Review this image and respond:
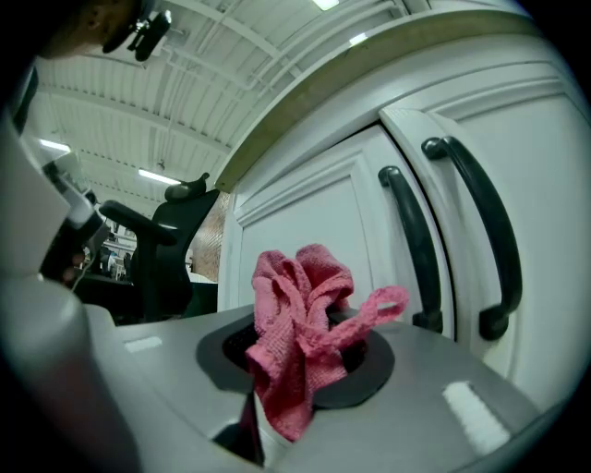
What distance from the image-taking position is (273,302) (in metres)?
0.080

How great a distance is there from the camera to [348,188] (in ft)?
0.343

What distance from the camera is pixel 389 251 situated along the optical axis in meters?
0.074

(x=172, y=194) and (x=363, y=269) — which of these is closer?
(x=363, y=269)

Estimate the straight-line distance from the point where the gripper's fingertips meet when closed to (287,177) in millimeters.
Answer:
136

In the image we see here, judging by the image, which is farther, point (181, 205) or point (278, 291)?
point (181, 205)

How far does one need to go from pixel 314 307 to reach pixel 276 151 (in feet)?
0.735

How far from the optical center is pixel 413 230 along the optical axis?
0.170 ft

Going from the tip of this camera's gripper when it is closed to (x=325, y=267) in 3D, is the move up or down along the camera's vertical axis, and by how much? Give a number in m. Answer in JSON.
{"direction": "up", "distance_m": 0.029}

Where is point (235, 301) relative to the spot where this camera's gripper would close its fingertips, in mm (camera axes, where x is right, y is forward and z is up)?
(-90, 92, -56)

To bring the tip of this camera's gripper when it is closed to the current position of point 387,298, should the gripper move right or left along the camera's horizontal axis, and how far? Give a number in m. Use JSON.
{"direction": "right", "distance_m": 0.062}

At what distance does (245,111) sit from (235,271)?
246.1cm

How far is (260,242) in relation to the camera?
18.4 centimetres

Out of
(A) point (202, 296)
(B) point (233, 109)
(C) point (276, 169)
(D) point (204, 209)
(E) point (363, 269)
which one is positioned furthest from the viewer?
(B) point (233, 109)

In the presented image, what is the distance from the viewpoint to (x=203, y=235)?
9.151 ft

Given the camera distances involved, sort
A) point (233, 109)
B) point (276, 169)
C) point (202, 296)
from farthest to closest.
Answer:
1. point (233, 109)
2. point (202, 296)
3. point (276, 169)

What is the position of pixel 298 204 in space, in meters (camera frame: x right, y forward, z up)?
(0.002, 0.146, 0.030)

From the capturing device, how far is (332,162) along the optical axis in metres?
0.120

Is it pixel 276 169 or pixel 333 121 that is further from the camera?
pixel 276 169

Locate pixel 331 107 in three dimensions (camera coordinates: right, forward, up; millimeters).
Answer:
(43, 137, 158)

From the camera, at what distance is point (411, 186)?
70 mm

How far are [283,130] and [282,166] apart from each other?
8.2cm

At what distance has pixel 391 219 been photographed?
76 millimetres

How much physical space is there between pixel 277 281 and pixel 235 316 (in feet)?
0.111

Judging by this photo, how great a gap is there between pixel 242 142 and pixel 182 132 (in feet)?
9.115

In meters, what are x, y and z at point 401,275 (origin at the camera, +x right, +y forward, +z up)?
(0.058, 0.066, -0.024)

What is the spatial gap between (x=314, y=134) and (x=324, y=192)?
0.086 m
